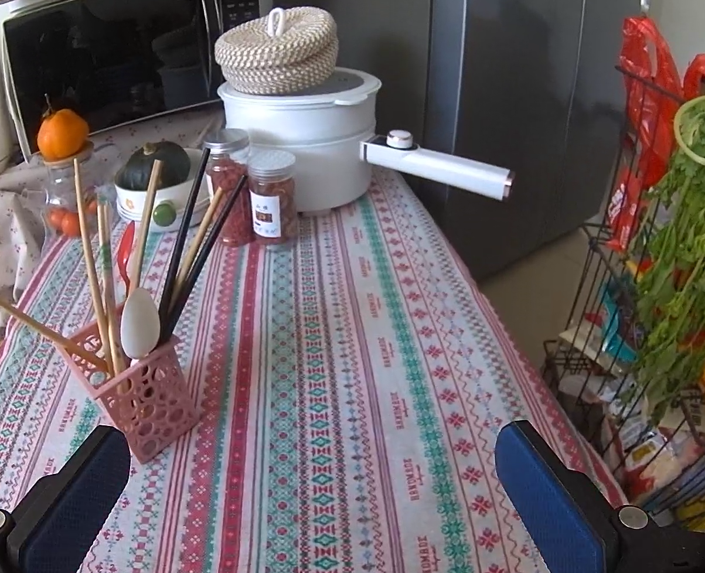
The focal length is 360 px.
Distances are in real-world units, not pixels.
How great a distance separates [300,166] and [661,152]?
0.439 meters

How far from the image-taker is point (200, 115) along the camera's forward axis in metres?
0.743

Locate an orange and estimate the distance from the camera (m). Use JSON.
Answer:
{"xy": [62, 135], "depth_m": 0.489}

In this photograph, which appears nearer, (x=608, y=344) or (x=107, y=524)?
(x=107, y=524)

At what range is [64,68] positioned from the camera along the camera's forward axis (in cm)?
51.7

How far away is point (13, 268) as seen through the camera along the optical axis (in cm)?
61.8

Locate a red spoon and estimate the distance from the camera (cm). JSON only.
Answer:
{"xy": [126, 253], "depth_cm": 31.0}

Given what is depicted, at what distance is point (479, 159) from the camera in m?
0.752

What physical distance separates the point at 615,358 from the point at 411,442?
238 millimetres

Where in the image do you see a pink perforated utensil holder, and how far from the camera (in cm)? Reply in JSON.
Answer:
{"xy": [146, 404], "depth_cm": 28.9}

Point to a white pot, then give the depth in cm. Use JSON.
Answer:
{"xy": [303, 135], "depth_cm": 54.0}

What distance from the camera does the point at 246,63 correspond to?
0.478 metres

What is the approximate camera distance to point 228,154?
19.37 inches

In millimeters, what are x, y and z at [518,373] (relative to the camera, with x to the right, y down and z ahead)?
(165, 84, 400)

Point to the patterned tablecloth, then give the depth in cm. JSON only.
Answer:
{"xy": [350, 370], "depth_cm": 40.7}

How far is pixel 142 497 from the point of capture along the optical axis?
28.5 centimetres

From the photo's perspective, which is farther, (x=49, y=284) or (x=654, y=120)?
(x=49, y=284)

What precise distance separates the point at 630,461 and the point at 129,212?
68.9 cm

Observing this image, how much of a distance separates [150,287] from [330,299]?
0.223 metres

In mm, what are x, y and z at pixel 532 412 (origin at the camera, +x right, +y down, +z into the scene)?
(165, 113, 359)

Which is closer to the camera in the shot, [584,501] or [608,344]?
[584,501]

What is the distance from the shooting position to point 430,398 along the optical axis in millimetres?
382

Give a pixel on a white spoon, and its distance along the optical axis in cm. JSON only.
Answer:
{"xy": [139, 323], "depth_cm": 25.7}
